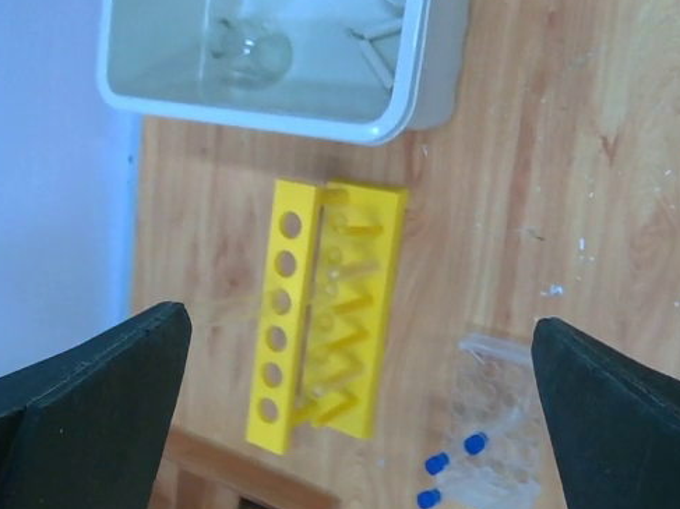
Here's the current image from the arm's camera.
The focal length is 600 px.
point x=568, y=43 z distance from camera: 0.451m.
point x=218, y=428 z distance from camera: 0.667m.
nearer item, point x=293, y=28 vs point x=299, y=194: Point x=299, y=194.
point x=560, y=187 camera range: 0.463m.
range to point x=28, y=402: 0.085m.
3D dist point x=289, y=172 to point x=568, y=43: 0.277m.
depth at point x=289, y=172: 0.592m.
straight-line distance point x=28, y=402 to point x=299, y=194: 0.398m.
